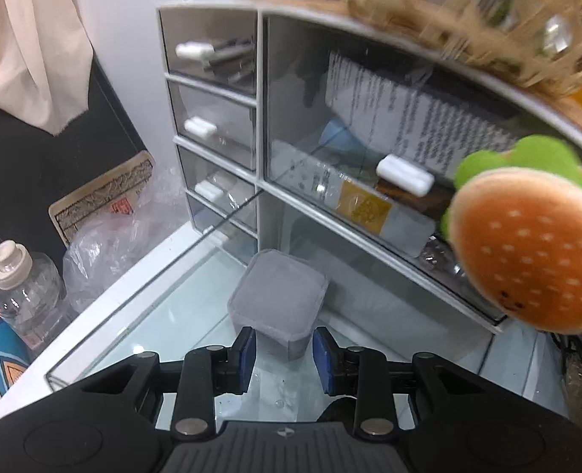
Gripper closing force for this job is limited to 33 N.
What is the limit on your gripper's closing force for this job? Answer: My gripper's closing force is limited to 33 N.
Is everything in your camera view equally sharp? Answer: No, some areas, such as the round orange object on the right, look softer and blurrier than others.
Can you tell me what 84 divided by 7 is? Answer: 12
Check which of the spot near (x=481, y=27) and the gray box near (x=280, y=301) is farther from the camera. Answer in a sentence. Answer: I'd go with the gray box.
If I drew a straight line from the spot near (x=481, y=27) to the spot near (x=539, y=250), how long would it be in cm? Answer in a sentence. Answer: It comes to 5.7 cm.
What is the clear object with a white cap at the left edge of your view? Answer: A plastic bottle
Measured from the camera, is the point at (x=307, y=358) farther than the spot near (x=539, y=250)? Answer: Yes
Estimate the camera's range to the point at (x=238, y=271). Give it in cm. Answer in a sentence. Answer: That's 24.1 cm.
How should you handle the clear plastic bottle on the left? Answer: Grip gently without crushing it
